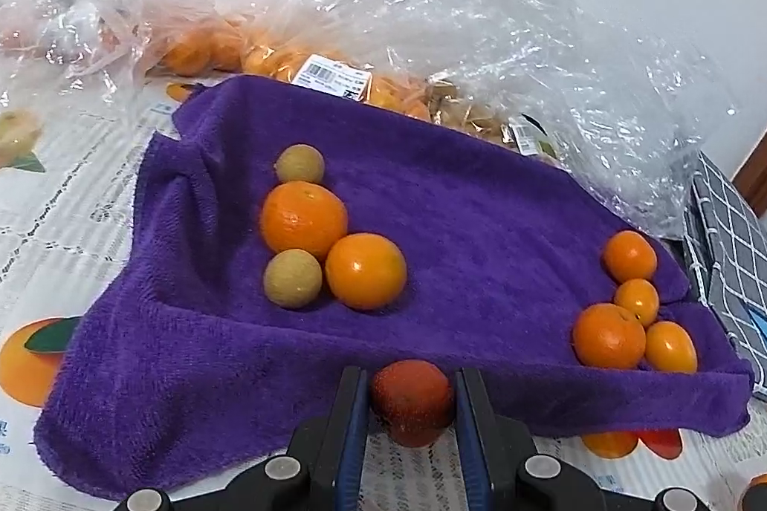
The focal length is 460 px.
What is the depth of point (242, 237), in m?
0.20
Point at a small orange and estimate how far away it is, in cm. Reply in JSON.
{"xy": [609, 337], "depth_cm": 21.6}
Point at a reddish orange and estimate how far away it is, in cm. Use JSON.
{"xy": [629, 256], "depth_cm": 30.1}
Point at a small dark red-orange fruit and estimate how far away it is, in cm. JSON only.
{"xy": [410, 391], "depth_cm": 11.4}
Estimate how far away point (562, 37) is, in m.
0.37
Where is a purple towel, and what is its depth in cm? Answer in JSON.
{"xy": [183, 377], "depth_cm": 11.6}
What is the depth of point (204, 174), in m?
0.17
